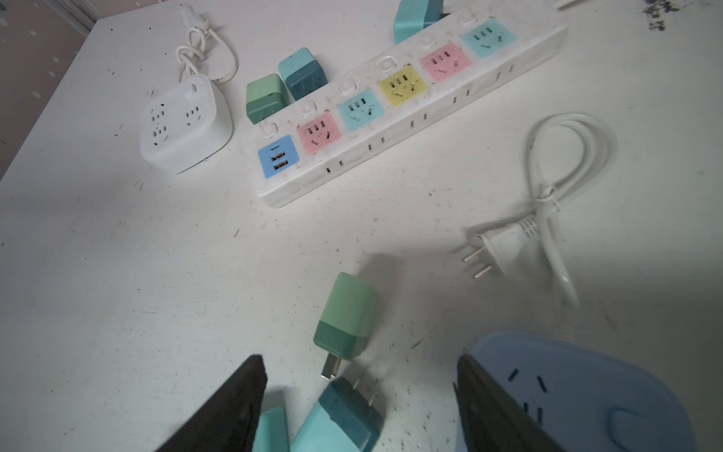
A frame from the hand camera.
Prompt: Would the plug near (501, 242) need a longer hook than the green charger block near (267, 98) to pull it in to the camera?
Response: No

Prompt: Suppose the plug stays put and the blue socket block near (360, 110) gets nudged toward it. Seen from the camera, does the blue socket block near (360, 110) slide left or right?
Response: Right

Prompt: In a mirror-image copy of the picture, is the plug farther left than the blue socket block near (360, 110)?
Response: Yes

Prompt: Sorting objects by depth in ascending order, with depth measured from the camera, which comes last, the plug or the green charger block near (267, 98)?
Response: The green charger block

